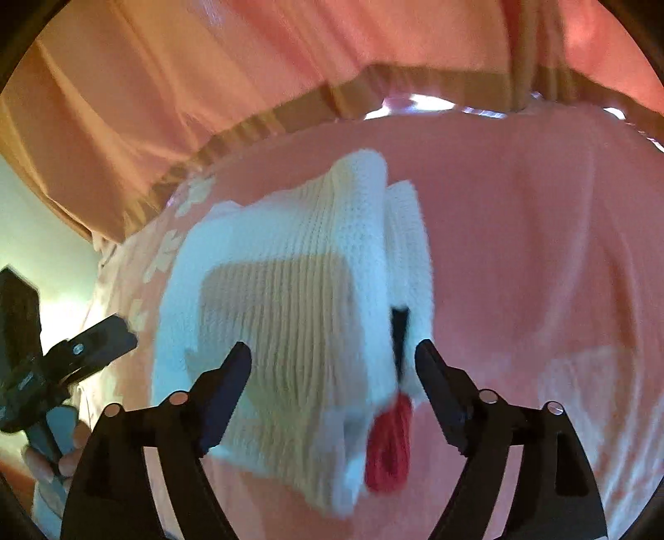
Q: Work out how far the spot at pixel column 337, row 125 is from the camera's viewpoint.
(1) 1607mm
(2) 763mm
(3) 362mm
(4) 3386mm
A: 3
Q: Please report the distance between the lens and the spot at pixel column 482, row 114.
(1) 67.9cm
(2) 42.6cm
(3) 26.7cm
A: 3
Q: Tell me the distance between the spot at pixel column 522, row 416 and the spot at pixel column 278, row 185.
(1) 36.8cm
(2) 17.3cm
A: 1
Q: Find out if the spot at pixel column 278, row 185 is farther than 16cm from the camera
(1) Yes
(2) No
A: 1
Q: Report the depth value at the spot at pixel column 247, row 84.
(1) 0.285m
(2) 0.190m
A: 1
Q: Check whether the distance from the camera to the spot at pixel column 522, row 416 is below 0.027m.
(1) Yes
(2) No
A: 2
